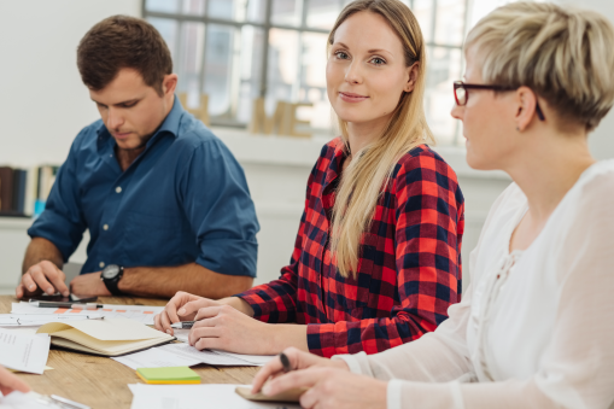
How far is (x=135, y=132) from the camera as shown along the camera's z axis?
210 centimetres

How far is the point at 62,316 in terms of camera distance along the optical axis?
5.15 ft

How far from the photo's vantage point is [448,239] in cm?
135

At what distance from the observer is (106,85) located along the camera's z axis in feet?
6.57

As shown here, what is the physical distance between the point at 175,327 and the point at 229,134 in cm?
298

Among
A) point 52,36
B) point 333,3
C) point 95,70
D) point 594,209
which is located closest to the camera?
point 594,209

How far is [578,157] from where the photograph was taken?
3.40 ft

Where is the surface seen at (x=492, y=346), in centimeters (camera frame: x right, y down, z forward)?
(27, 21, 110)

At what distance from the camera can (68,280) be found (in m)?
2.14

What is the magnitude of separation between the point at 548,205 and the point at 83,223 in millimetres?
1619

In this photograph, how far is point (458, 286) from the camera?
144cm

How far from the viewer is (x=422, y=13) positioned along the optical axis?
202 inches

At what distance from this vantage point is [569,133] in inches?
40.9

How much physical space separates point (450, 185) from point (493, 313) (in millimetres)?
366

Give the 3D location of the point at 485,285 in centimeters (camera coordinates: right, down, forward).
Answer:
(27, 12, 116)

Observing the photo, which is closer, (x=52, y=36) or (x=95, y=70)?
(x=95, y=70)

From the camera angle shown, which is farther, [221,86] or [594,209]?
[221,86]

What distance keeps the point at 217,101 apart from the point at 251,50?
398mm

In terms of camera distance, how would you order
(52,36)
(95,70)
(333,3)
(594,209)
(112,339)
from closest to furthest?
(594,209) < (112,339) < (95,70) < (52,36) < (333,3)

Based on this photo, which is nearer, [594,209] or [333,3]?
[594,209]

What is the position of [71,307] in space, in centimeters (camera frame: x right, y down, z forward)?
(-53, 23, 170)

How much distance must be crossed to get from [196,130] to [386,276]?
920mm

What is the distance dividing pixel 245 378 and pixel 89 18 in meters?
3.40
